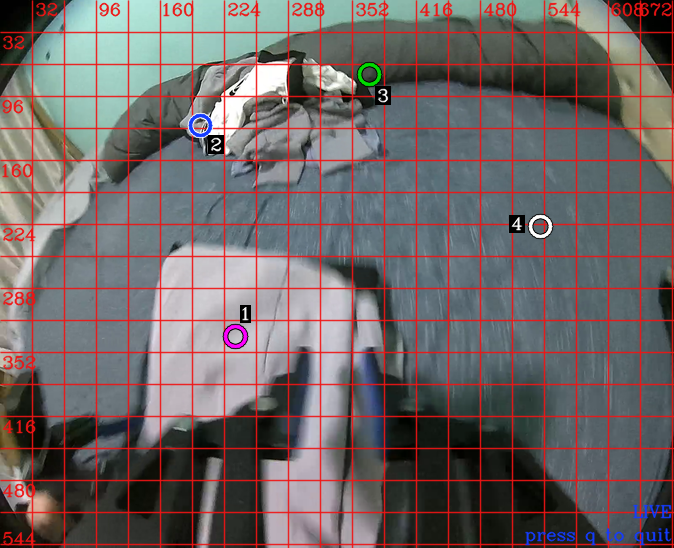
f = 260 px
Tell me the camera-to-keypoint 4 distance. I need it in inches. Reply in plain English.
The distance from the camera to keypoint 4 is 8.4 inches.
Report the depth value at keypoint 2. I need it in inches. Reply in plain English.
Keypoint 2 sits 19.0 inches from the camera.
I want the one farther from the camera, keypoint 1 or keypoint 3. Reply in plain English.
Ranking keypoint 1 and keypoint 3 by depth, the farther comes out as keypoint 3.
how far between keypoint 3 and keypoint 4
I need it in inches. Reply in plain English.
The distance separating keypoint 3 and keypoint 4 is roughly 21.3 inches.
